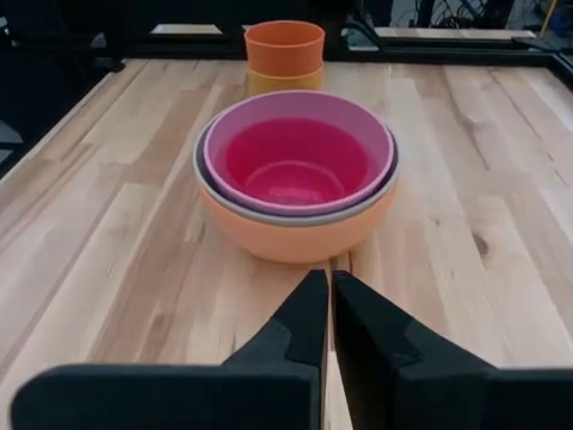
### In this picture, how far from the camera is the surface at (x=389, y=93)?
About 0.572 m from the camera.

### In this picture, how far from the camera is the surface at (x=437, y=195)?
About 0.398 m from the camera.

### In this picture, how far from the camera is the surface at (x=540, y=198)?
About 0.391 m from the camera.

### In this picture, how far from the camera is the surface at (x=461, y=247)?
About 0.343 m from the camera.

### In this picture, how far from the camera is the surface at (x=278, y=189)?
About 0.366 m from the camera.

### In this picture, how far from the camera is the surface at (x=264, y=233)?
About 0.277 m from the camera.

